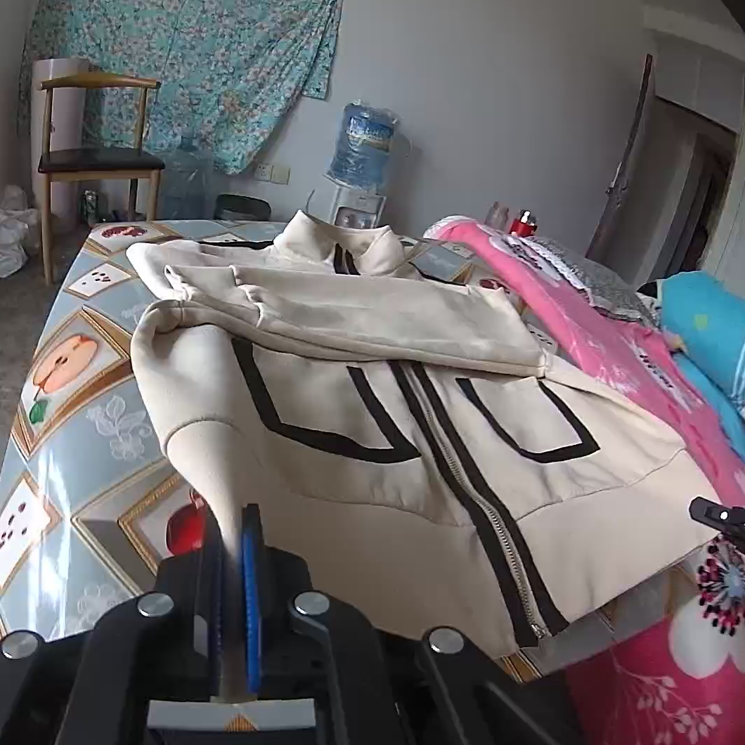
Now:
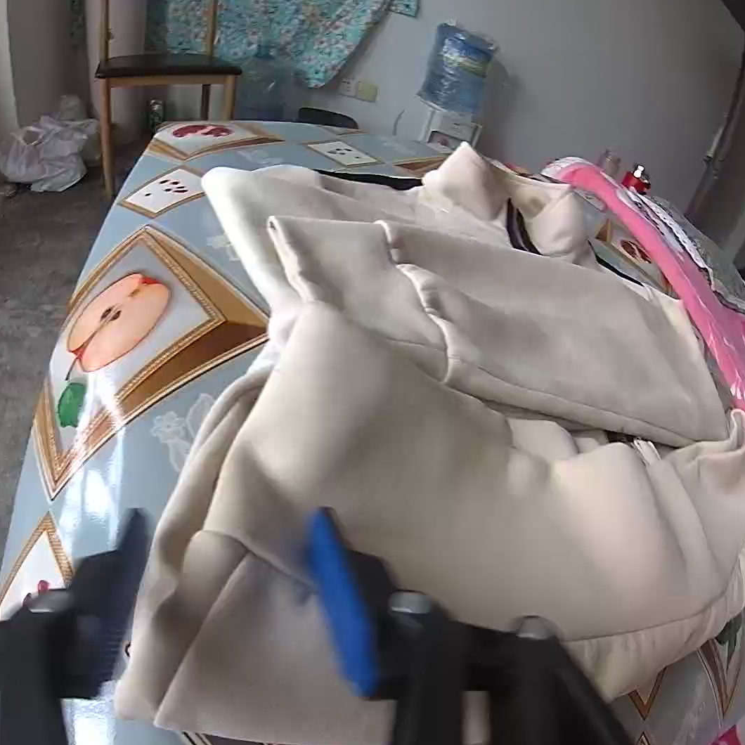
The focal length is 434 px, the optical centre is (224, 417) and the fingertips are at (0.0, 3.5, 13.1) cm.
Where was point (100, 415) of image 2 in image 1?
[56, 413]
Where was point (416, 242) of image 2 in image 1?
[252, 274]
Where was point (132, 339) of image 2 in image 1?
[75, 372]
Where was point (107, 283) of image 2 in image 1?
[57, 343]
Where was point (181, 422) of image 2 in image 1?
[104, 411]
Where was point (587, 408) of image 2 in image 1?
[360, 342]
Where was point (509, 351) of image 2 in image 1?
[308, 323]
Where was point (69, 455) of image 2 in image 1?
[39, 437]
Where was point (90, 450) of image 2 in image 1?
[50, 433]
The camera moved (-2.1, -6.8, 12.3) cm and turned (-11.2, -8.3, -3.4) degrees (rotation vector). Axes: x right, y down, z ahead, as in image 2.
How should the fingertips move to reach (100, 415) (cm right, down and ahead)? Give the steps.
Same point in image 1: (56, 413)
Lens distortion: small
Corrected for the turn = (56, 413) rotated by (11.2, 8.3, 3.4) degrees = (125, 321)
Disparity in y = 321 - 415 = -94 px
Pixels from centre = 321 - 417 = -96 px
Depth = (focal length * move down - pixels from centre * move ahead) / disparity = (434 * (-6.8) - (-96) * 12.3) / (-94) = (-2951.2 - (-1180.8)) / (-94) = -1770.4 / (-94) = 18.8 cm
Right of the camera = (x - centre x) * depth / focal length = (100 - 224) * 18.8 / 434 = -5.4 cm
Down from the camera = (y - centre y) * depth / focal length = (415 - 417) * 18.8 / 434 = -0.1 cm
Offset = (right, down, depth) - fingertips = (-5.4, -0.1, 18.8) - (0.0, 3.5, 13.1) = (-5.4, -3.6, 5.7) cm
Is that point where the fingertips would close? no
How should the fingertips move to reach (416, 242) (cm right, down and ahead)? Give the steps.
Same point in image 1: (252, 274)
Lens distortion: too large to triangulate
Depth by eye ~ 23.4 cm
Right of the camera ~ 11.9 cm
Down from the camera ~ -10.8 cm
Offset = (right, down, depth) - fingertips = (11.9, -10.8, 23.4) - (0.0, 3.5, 13.1) = (11.9, -14.3, 10.3) cm
Is that point where the fingertips would close? no
